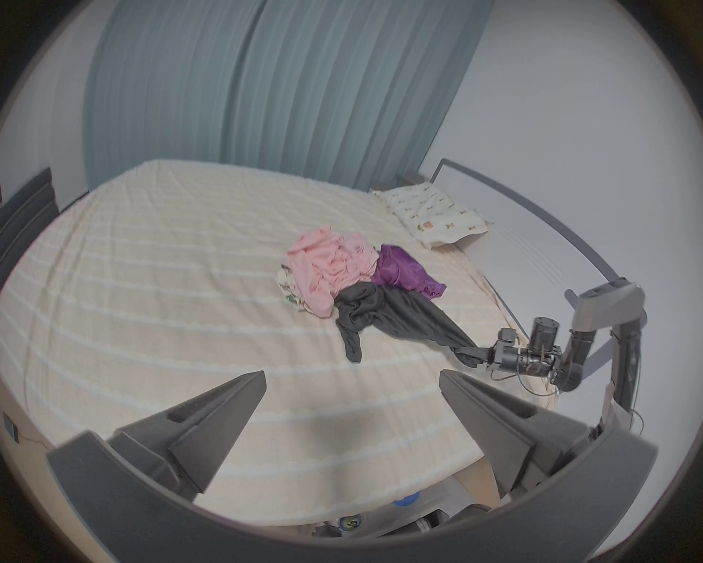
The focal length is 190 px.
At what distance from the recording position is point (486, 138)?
84.0cm

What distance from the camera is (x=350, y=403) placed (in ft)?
0.954

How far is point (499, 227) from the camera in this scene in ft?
2.547

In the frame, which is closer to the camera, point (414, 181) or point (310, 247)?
point (310, 247)

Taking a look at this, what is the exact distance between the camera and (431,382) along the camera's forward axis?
1.203 ft

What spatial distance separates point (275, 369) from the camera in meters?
0.292

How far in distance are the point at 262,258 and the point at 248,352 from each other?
261mm

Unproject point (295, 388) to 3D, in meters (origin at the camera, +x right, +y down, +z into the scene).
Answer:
(-0.090, 0.177, 0.282)

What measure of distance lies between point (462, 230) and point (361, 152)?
40.89 inches

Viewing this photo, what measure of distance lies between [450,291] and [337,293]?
1.603 ft

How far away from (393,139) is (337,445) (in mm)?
1847

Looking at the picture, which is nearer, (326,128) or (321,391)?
(321,391)

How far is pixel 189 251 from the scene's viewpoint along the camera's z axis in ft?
1.312

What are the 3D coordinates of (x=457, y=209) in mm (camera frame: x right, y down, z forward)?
(580, -386, 906)

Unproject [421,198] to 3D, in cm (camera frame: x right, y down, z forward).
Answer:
(44.9, -51.9, 110.2)

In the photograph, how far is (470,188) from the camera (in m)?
0.947

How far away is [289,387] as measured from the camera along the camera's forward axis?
11.02 inches

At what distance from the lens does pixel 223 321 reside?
1.037 ft

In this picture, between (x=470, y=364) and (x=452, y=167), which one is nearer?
(x=470, y=364)

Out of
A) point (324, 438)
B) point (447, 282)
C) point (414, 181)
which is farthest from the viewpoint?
point (414, 181)

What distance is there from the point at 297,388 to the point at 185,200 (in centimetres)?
78.1

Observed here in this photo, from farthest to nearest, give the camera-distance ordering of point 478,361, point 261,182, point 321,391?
1. point 261,182
2. point 478,361
3. point 321,391

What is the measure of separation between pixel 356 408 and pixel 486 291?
817 mm
